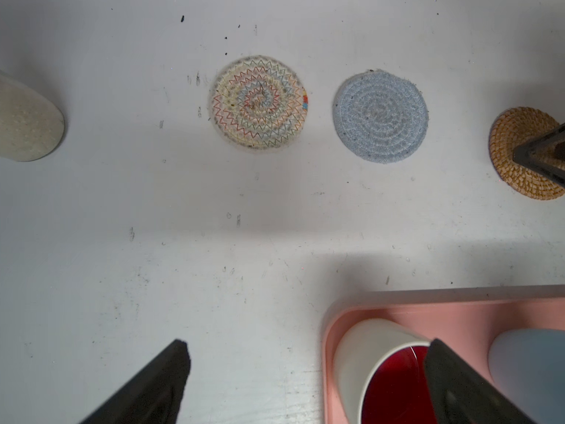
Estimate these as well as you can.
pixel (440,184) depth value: 25.7 cm
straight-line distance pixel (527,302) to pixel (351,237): 19.1 cm
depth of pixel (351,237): 24.7 cm
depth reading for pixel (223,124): 26.2 cm
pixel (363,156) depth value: 25.9 cm
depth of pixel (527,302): 23.1 cm
